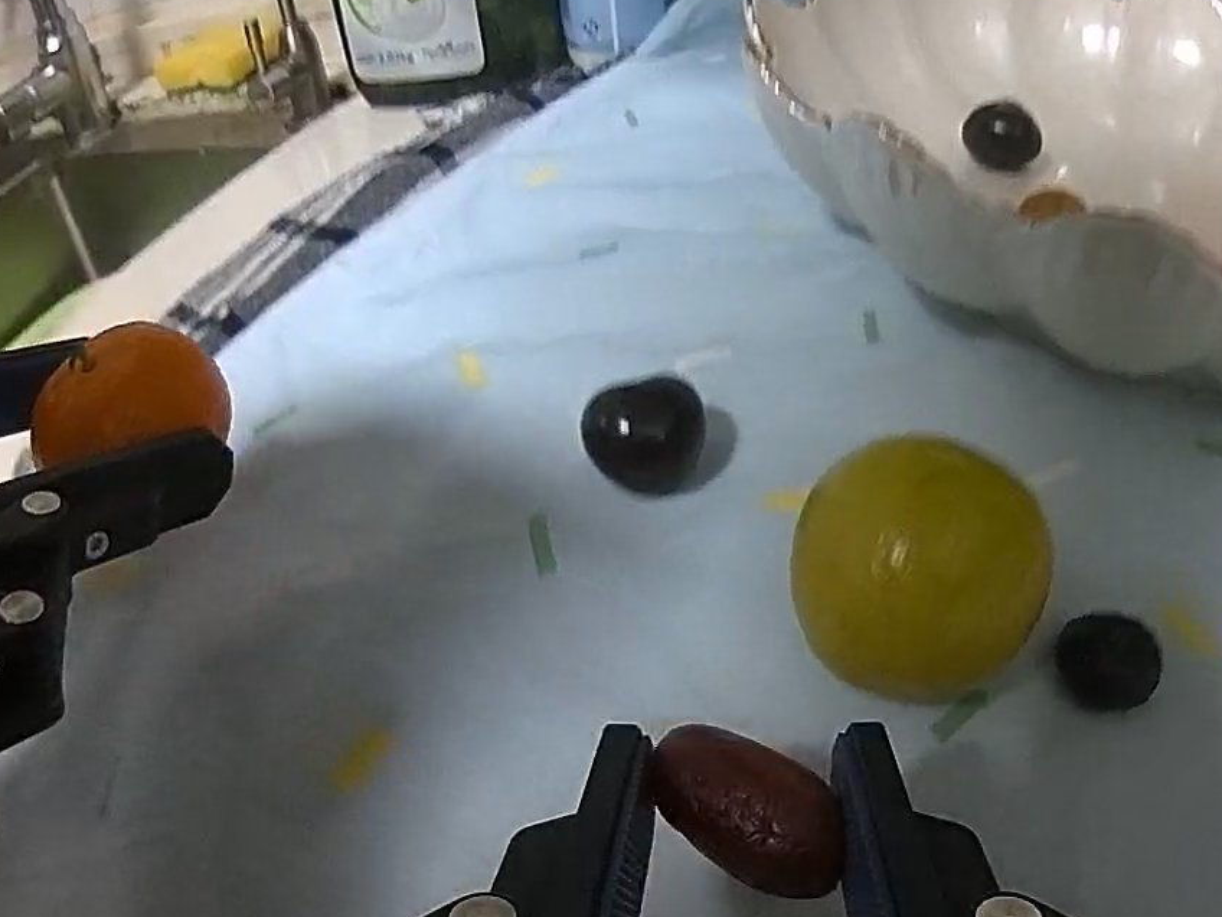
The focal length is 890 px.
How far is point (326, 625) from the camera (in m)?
0.179
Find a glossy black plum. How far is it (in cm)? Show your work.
Pixel: (644, 434)
Endpoints: (584, 450), (707, 426)
Size in pixels = sqrt((707 - 584)^2 + (450 - 426)^2) = 125 px
Actual size ≈ 2.8 cm
Distance from the camera = focal length * actual size / size in pixels = 890 * 2.8 / 125 = 19.9 cm
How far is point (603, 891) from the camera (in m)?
0.083
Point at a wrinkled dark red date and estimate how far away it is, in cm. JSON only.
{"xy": [748, 809], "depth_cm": 10.7}
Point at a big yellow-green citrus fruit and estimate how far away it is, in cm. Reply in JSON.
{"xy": [921, 586], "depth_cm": 14.2}
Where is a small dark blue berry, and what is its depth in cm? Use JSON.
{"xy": [1108, 661], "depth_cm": 16.0}
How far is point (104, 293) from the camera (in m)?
0.297
